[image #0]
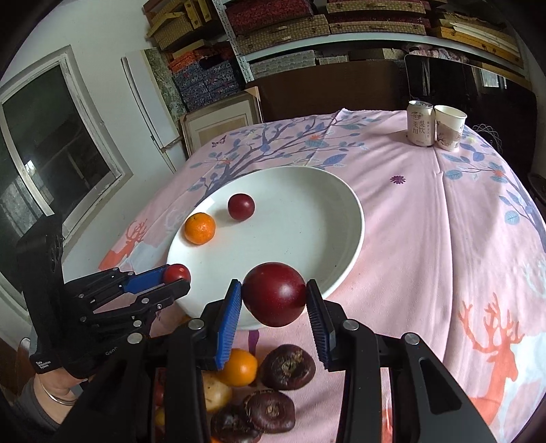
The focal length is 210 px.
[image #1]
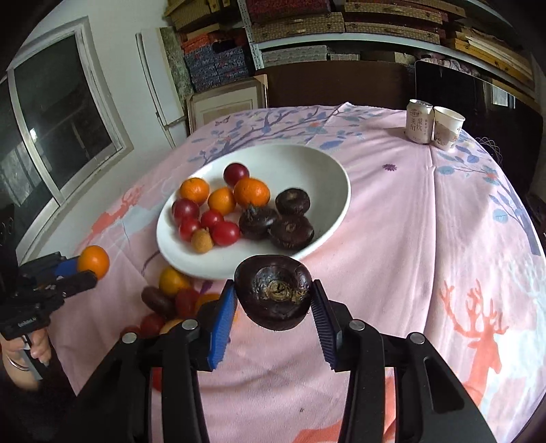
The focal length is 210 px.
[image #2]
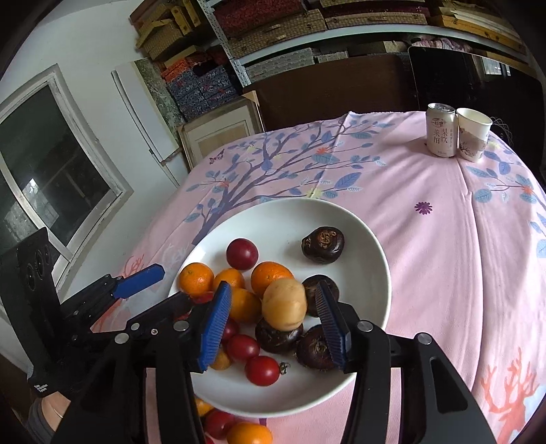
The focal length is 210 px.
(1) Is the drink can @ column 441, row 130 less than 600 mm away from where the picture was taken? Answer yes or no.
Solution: Yes.
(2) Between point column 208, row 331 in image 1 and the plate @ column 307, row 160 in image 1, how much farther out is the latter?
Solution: 228 mm.
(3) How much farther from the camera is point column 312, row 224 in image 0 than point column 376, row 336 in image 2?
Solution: 197 mm.
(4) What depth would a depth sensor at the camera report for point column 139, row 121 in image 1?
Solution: 1051 mm.
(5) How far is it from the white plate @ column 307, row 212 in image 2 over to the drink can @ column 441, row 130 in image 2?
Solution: 285 mm.
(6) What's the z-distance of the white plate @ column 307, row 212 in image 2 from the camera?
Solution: 265 mm.
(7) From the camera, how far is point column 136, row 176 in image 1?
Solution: 1154 mm.
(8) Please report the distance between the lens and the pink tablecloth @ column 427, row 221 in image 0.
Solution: 219 mm.
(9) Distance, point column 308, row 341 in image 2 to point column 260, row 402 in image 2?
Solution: 71 mm.
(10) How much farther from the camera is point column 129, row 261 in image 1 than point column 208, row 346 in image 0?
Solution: 199 mm.
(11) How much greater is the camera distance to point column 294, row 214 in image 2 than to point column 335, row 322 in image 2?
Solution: 194 mm.
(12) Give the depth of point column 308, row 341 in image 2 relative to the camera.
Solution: 156 mm.
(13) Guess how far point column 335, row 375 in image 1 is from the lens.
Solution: 132 mm.
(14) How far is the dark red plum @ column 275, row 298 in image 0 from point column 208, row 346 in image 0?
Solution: 47 mm.
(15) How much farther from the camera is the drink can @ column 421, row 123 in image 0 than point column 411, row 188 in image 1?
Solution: 46 mm.
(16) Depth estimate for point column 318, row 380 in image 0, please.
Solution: 147 mm.
